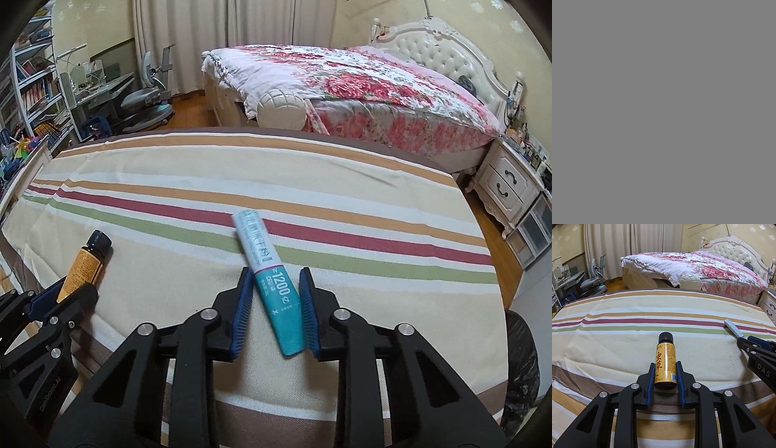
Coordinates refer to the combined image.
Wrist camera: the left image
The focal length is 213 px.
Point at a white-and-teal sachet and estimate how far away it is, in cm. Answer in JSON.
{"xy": [271, 275], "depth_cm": 11.6}
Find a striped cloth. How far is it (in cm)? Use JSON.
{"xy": [345, 214], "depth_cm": 15.9}
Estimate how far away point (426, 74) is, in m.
1.045
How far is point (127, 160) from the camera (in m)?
0.213
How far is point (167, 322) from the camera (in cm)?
10.4
